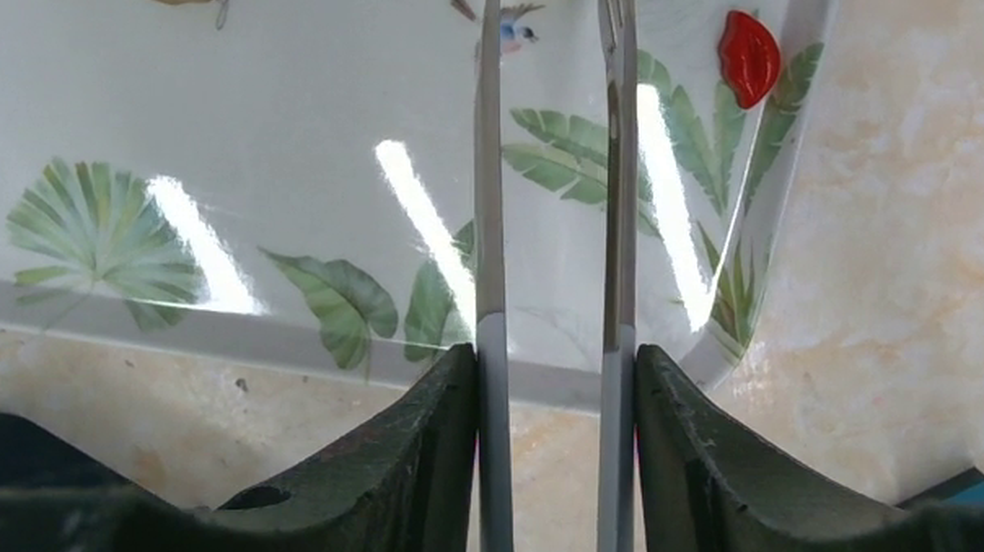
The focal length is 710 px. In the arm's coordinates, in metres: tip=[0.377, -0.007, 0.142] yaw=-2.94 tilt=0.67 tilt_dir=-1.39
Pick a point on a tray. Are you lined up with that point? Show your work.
Tray: pixel (183, 171)
Spot straight below the gripper: (560, 255)
Error right in the image ≈ -0.136 m
Error up in the image ≈ 0.031 m
Image right, in the arm's axes = (cos(yaw), sin(yaw)) = (cos(-2.94), sin(-2.94)) = (-0.980, -0.200)
Image up, in the arm's axes = (-sin(yaw), cos(yaw)) = (0.200, -0.980)
Move = error right × image right + error up × image up = -0.136 × (-0.980, -0.200) + 0.031 × (0.200, -0.980) = (0.139, -0.003) m
Goal = tip + move = (0.377, -0.007) + (0.139, -0.003) = (0.516, -0.010) m
Length of the move = √(0.139² + (-0.003)²) = 0.139 m
Lined up (within 0.02 m)? 0.139 ≥ 0.02, so no
